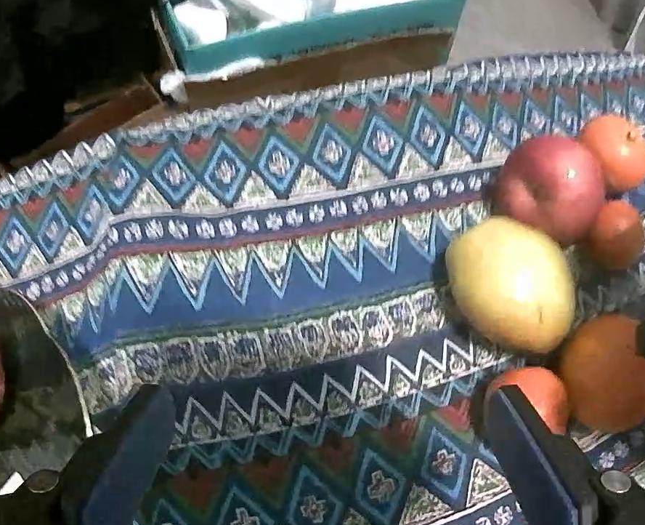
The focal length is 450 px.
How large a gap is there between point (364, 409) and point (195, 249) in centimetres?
13.1

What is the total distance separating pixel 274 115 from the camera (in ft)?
0.990

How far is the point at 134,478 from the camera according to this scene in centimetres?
8.4

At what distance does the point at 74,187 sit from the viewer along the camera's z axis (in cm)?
28.4

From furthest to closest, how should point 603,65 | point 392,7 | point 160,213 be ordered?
point 392,7 > point 603,65 > point 160,213

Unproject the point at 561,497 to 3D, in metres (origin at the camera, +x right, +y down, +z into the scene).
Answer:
(0.046, 0.045, 0.068)

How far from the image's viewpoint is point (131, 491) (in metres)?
0.081

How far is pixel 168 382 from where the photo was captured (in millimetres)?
207

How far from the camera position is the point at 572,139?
24.0 cm

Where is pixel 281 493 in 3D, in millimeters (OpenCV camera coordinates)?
(-20, 110, 193)

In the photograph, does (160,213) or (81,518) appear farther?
(160,213)

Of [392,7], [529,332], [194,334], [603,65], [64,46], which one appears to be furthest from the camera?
[64,46]

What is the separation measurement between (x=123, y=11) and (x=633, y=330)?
627 mm

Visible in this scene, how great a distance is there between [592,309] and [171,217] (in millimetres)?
280

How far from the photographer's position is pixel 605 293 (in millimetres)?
268

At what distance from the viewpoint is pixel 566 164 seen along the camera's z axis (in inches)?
9.07

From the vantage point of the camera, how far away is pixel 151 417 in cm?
9.7

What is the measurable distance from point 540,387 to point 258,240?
7.04 inches

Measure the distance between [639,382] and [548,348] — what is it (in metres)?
0.056

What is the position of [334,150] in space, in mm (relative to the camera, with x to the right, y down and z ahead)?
(8, -77, 299)

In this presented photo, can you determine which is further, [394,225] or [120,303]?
[394,225]

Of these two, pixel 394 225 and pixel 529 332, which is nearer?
pixel 529 332

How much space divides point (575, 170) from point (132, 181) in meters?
0.270
